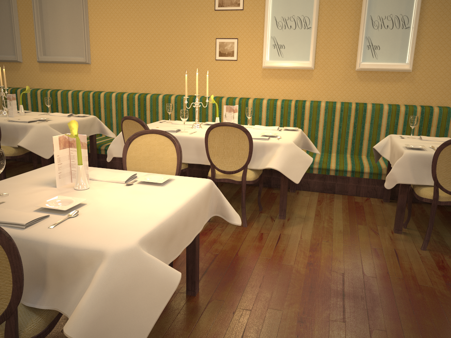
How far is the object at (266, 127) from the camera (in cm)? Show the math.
Endpoints: (251, 126), (278, 127)
Actual size ≈ 31.0 cm
Size in pixels = sqrt((278 - 251)^2 + (127 - 126)^2) = 27 px
Focal length ≈ 390 px
Depth = focal length * actual size / size in pixels = 390 * 31.0 / 27 = 447.8 cm
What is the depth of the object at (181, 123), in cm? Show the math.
Endpoints: (169, 120), (194, 122)
Actual size ≈ 29.5 cm
Size in pixels = sqrt((194 - 169)^2 + (122 - 120)^2) = 25 px
Depth = focal length * actual size / size in pixels = 390 * 29.5 / 25 = 460.2 cm
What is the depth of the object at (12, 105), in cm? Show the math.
Endpoints: (11, 94), (13, 116)
Actual size ≈ 28.5 cm
Size in pixels = sqrt((13 - 11)^2 + (116 - 94)^2) = 22 px
Depth = focal length * actual size / size in pixels = 390 * 28.5 / 22 = 505.2 cm
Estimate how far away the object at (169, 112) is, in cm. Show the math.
Endpoints: (169, 103), (170, 123)
Actual size ≈ 24.4 cm
Size in pixels = sqrt((170 - 169)^2 + (123 - 103)^2) = 20 px
Depth = focal length * actual size / size in pixels = 390 * 24.4 / 20 = 475.8 cm
